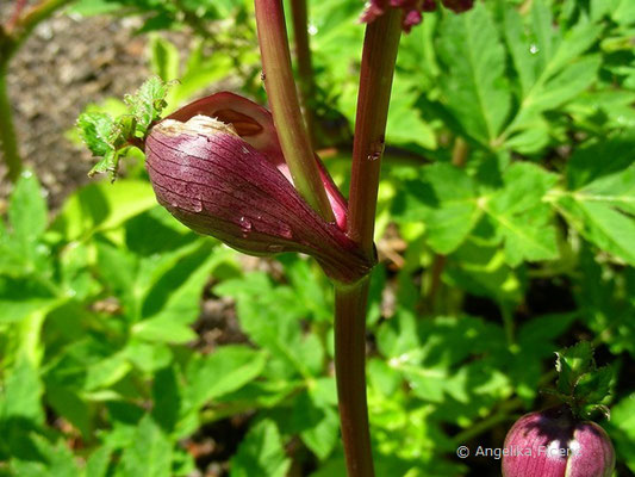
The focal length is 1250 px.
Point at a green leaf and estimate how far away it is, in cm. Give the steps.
Location: (548, 63)
Edges: (515, 144), (548, 6)
Apparent span = √((548 − 515)² + (144 − 6)²) = 142 px
Real span ≈ 7.6 cm
Depth = focal length × real span ÷ apparent span = 1250 × 7.6 ÷ 142 = 66.9 cm
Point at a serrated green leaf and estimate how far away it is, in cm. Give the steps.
Location: (269, 317)
Edges: (241, 279), (311, 375)
Apparent span = √((311 − 241)² + (375 − 279)²) = 119 px
Real span ≈ 6.7 cm
Depth = focal length × real span ÷ apparent span = 1250 × 6.7 ÷ 119 = 70.4 cm
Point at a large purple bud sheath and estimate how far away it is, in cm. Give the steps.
Location: (243, 186)
Edges: (160, 122), (365, 274)
Apparent span = √((365 − 160)² + (274 − 122)²) = 255 px
Real span ≈ 8.5 cm
Depth = focal length × real span ÷ apparent span = 1250 × 8.5 ÷ 255 = 41.7 cm
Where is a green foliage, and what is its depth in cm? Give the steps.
Location: (123, 125)
Edges: (88, 173), (169, 84)
Apparent span = √((169 − 88)² + (173 − 84)²) = 120 px
Real span ≈ 4.0 cm
Depth = focal length × real span ÷ apparent span = 1250 × 4.0 ÷ 120 = 41.7 cm
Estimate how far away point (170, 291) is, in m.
0.713
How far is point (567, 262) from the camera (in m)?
0.875
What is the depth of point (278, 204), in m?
0.421
